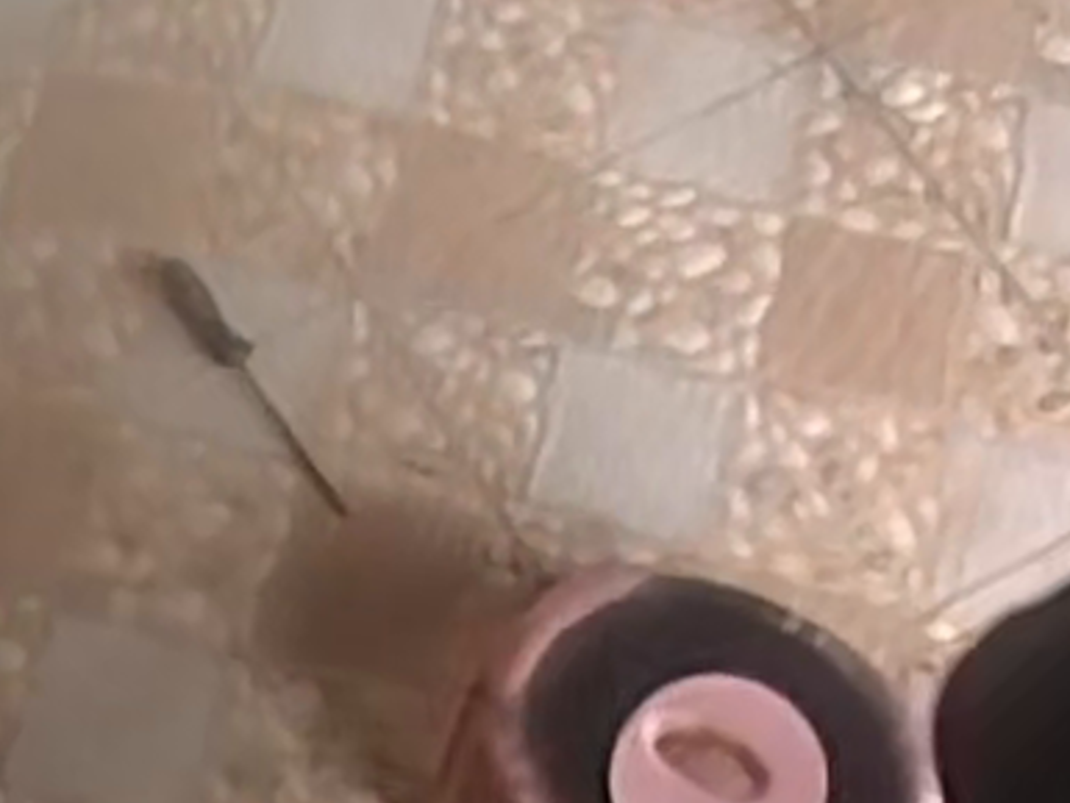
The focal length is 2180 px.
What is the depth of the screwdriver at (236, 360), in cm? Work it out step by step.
Edge pixels: (151, 260), (350, 513)
Real size across the view ≈ 23.3 cm
Apparent size = sqrt((350 - 151)^2 + (513 - 260)^2) = 322 px
Distance from the camera = focal length * real size / apparent size = 2180 * 23.3 / 322 = 157.7 cm
